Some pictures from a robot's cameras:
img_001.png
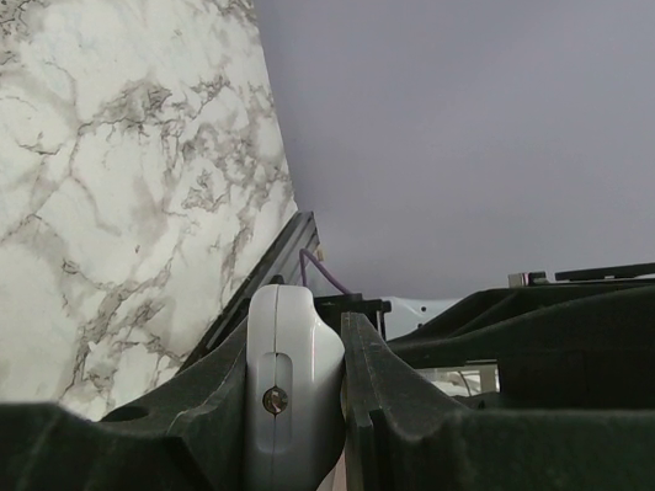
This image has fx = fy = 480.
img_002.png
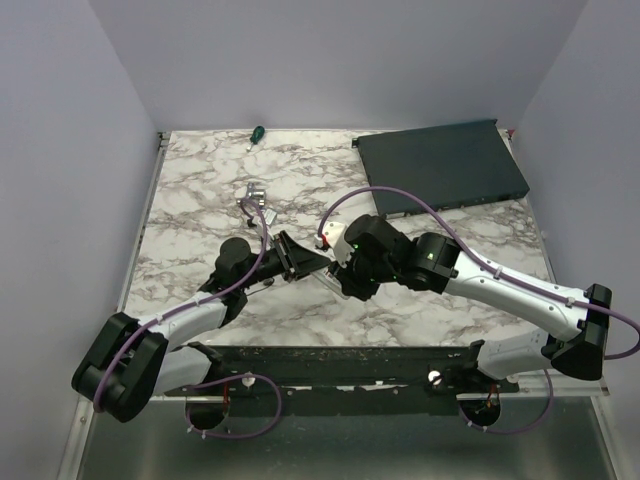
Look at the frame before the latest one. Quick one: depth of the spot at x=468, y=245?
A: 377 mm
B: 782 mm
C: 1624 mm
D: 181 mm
B
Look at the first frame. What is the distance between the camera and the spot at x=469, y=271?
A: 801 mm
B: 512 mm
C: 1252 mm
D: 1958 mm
A
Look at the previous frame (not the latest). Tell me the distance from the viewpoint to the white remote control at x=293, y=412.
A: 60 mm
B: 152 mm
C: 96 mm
C
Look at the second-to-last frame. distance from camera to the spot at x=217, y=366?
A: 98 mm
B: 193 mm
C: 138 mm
A
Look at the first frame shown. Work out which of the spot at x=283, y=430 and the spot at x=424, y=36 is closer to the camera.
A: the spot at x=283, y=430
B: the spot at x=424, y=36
A
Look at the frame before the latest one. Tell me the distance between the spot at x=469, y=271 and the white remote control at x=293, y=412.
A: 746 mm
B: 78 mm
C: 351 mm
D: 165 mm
A
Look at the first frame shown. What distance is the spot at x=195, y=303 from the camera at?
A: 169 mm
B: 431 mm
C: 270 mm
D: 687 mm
B
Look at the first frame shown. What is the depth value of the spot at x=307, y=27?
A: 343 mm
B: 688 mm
B
